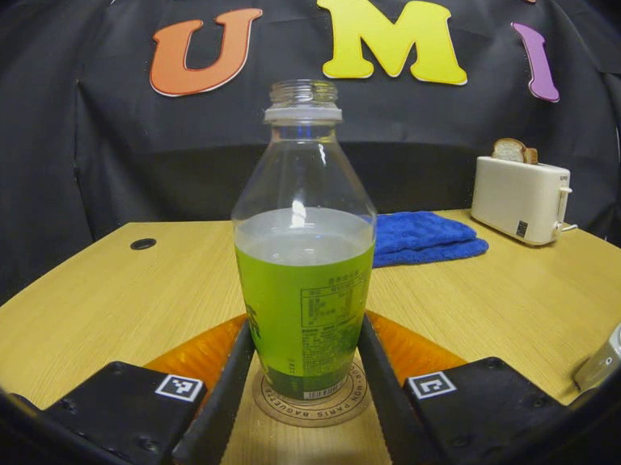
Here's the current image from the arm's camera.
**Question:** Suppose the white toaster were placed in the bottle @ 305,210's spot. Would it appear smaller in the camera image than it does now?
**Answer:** no

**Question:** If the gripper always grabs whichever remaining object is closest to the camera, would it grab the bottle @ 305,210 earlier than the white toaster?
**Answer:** yes

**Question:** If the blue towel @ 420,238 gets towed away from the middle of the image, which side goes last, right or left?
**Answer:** left

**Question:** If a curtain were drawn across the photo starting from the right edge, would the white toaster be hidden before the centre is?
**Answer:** yes

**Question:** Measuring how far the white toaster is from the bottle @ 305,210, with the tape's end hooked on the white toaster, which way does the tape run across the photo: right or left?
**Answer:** left

